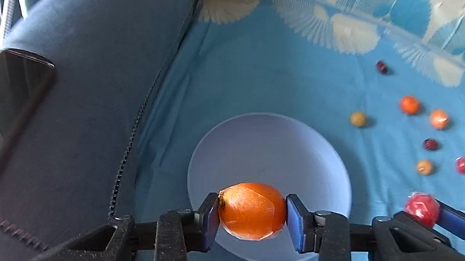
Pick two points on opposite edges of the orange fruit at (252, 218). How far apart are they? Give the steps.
Real span: about 2.8 cm
Opposite edges: (252, 183), (252, 240)
Apparent span = 240 - 183 = 57 px
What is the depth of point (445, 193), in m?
0.381
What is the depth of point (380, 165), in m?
0.390
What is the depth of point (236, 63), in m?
0.458
